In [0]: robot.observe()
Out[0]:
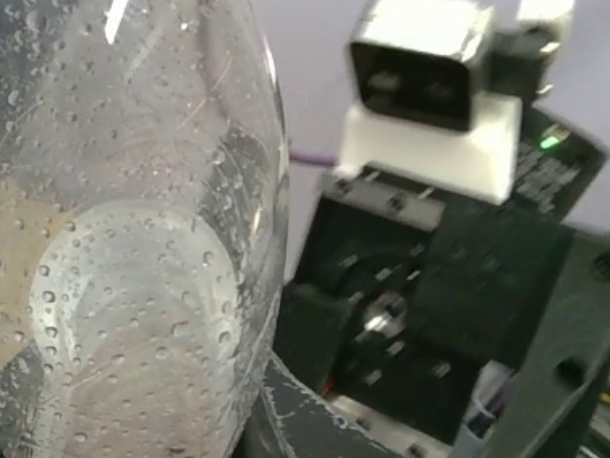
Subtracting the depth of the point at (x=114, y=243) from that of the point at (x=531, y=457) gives twelve centimetres.
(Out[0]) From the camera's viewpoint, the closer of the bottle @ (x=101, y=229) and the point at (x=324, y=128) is the bottle @ (x=101, y=229).
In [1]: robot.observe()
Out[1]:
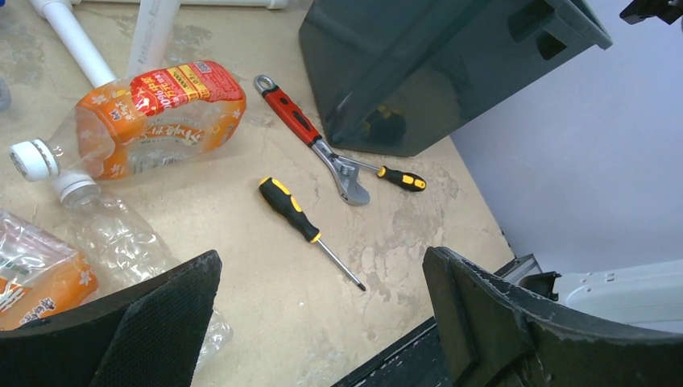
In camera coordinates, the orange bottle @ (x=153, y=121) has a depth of thirty centimetres.
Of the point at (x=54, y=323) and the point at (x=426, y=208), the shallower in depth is the point at (x=54, y=323).
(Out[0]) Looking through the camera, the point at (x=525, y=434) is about nineteen centimetres away.
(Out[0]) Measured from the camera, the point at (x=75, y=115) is six centimetres away.
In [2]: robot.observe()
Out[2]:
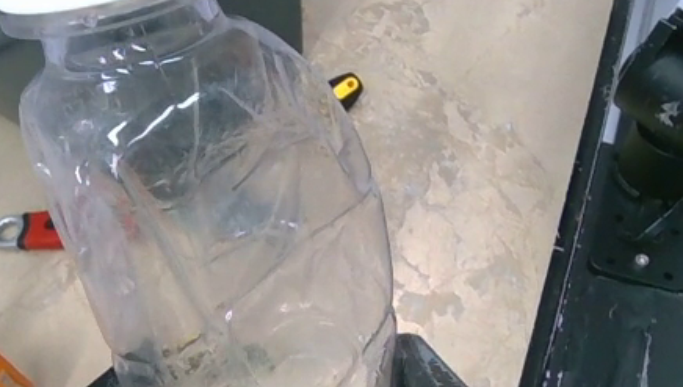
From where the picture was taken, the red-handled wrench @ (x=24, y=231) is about fifty-five centimetres away.
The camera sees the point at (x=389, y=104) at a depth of sixty-two centimetres.
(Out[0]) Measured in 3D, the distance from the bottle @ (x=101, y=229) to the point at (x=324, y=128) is seventy-one centimetres.
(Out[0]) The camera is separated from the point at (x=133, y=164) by seven centimetres.
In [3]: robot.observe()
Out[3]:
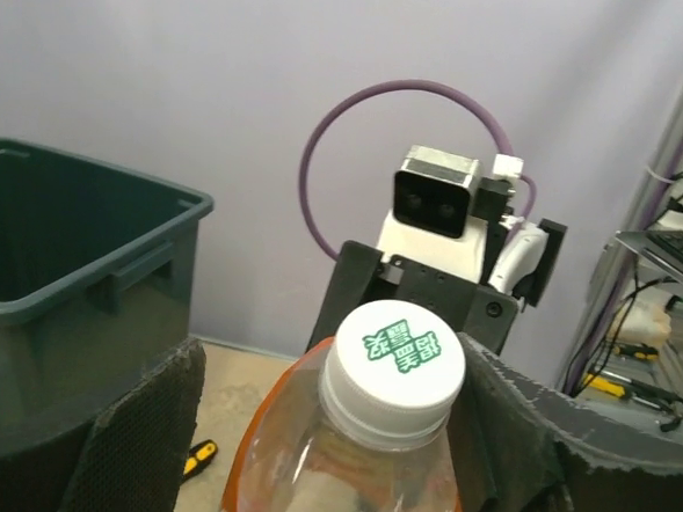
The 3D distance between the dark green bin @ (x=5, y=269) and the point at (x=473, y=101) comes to sixty-five centimetres.
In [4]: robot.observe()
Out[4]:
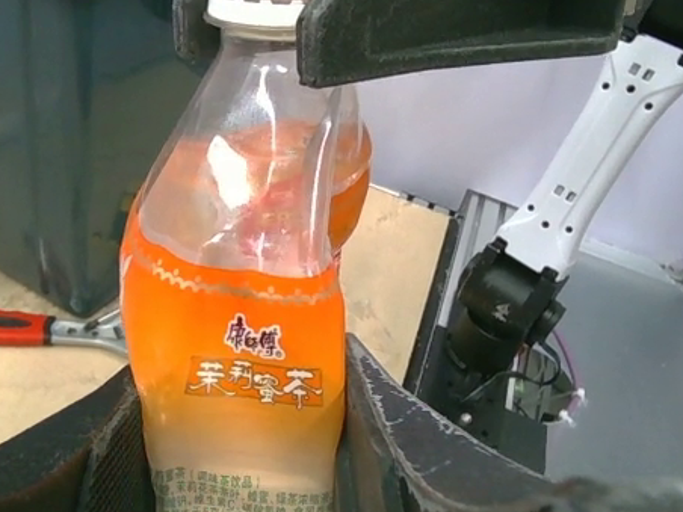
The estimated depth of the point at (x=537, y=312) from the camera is fifty-seven centimetres.
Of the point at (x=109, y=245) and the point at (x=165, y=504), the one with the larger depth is the point at (x=109, y=245).
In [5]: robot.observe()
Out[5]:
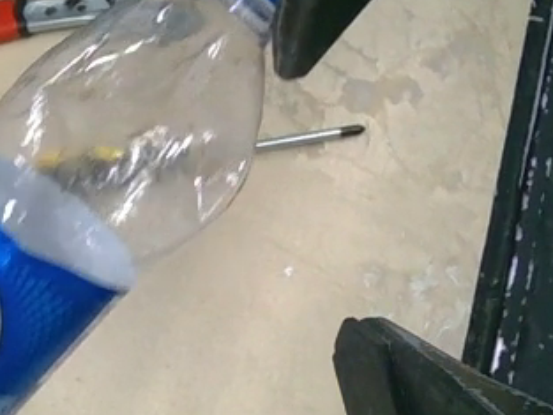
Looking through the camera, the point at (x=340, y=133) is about forty-six centimetres away.
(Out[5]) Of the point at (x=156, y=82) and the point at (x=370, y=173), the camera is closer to the point at (x=156, y=82).
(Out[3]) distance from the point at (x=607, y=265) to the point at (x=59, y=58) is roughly eighty-six centimetres
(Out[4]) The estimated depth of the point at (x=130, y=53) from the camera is forty-three centimetres.
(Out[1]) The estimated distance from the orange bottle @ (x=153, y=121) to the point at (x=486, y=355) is thirty-one centimetres.
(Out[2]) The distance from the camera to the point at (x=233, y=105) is ten centimetres.
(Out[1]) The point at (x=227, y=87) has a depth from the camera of thirty-five centimetres.
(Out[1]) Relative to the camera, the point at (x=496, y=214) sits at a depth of eighty-two centimetres.
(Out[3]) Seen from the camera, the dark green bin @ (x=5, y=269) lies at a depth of sixty-seven centimetres.
